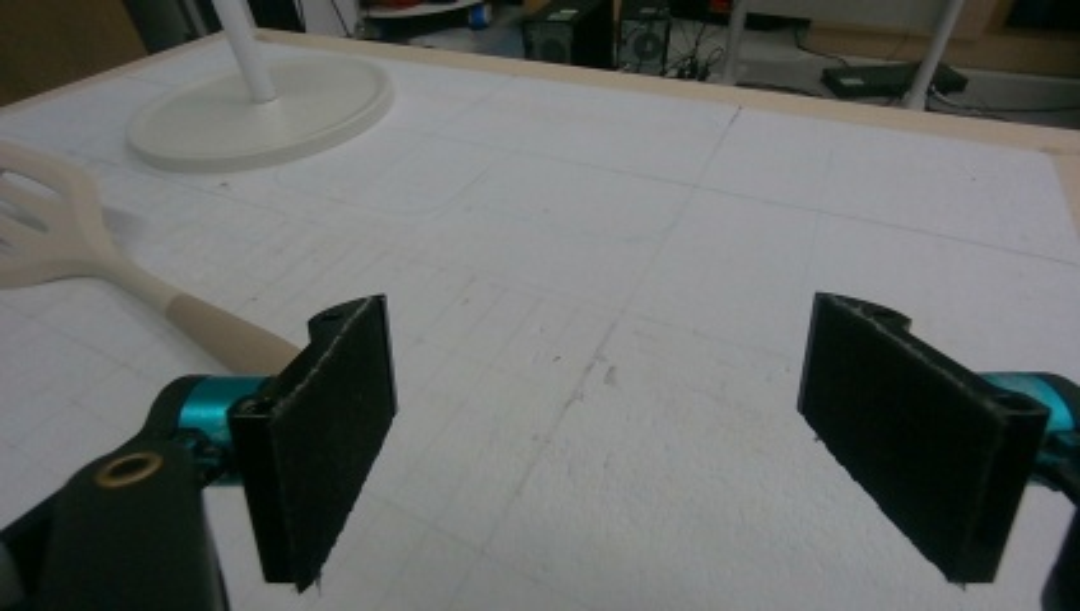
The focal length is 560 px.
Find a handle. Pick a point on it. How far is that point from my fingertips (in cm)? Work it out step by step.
Where the fingertips would meet: at (583, 337), depth ≈ 11.2 cm
Handle: at (238, 342), depth ≈ 25.4 cm
Ahead = object depth − fingertip depth = 25.4 − 11.2 = 14.2 cm
Right of the fingertips ≈ -14.8 cm
Down from the fingertips ≈ 1.1 cm
Straight-line distance = √(ahead² + right² + down²) = √(14.2² + (-14.8)² + 1.1²) = 20.5 cm
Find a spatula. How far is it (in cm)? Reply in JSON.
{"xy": [57, 245], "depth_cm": 31.6}
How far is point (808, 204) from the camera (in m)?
0.321
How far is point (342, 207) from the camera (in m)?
0.346
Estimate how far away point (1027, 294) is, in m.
0.258
